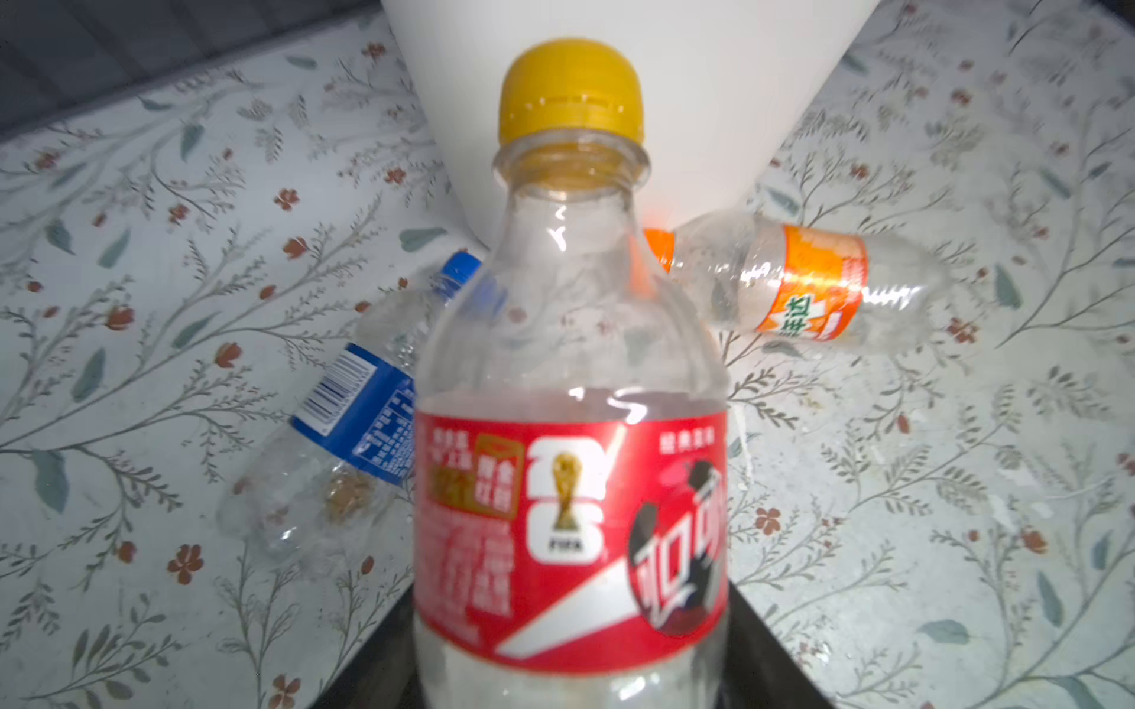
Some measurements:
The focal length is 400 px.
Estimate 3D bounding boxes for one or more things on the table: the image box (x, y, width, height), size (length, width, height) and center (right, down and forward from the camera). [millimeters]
- plastic bottle with orange label: [647, 210, 304, 142]; [143, 50, 60]; [115, -33, 225] mm

